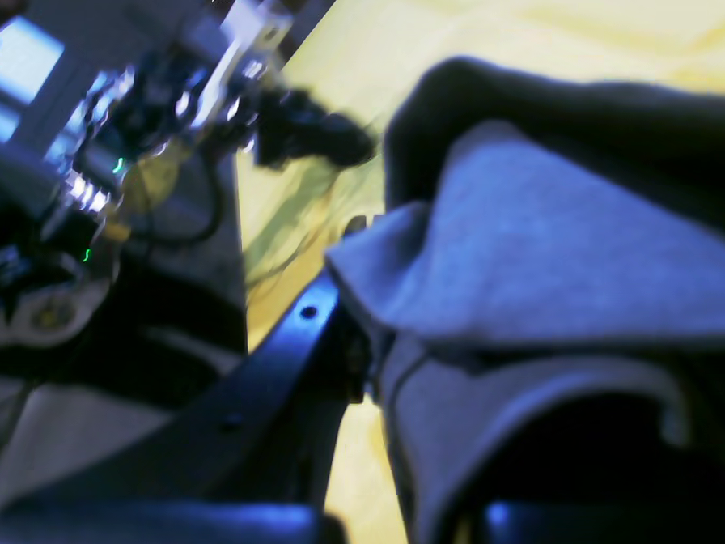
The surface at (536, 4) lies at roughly 13in from the camera.
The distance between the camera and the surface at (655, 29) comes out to 10in.
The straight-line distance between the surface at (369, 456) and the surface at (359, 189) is 9in.
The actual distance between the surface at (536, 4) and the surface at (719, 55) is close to 7in.
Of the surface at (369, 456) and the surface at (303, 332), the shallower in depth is the surface at (303, 332).
